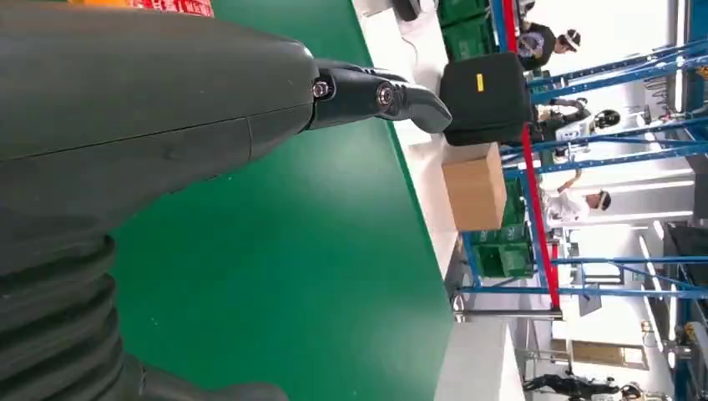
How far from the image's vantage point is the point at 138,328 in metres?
0.250

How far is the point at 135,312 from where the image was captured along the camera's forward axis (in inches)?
9.82

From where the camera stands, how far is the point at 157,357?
26.0 centimetres
